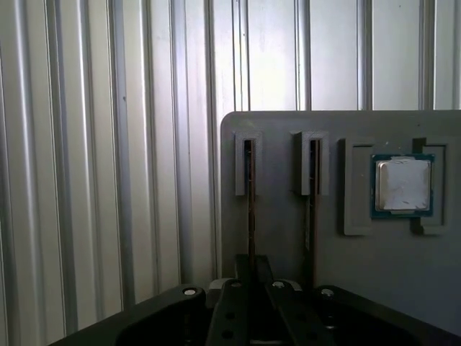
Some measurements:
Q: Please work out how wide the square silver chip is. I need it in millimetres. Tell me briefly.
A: Maybe 32 mm.
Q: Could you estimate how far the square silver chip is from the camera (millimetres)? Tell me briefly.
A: Somewhere near 163 mm.
